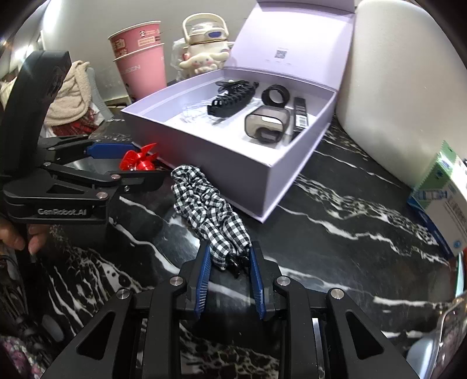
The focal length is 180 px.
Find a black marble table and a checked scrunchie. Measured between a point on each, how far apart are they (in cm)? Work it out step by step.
Black marble table: at (335, 233), depth ≈ 13.2 cm
Checked scrunchie: at (209, 204), depth ≈ 13.4 cm
Difference across the image ≈ 10.8 cm
Depth difference = 13.4 - 13.2 = 0.2 cm
Distance = √(difference across the image² + depth difference²) = √(10.8² + 0.2²) = 10.8 cm
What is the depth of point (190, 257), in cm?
12.9
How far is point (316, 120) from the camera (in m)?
0.14
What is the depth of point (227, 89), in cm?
27.5
